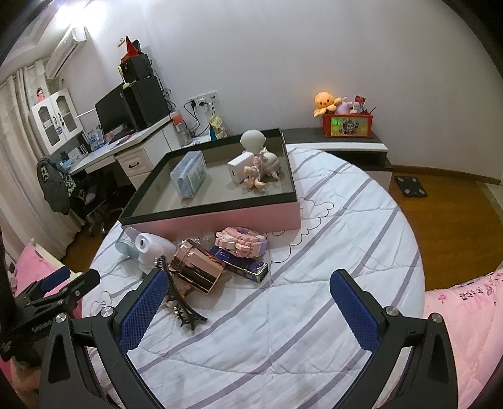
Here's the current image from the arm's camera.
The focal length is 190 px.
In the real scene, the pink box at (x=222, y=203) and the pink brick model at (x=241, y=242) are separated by fifty-four millimetres, point to point.
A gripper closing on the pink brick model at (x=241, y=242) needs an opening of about fifty-eight millimetres.
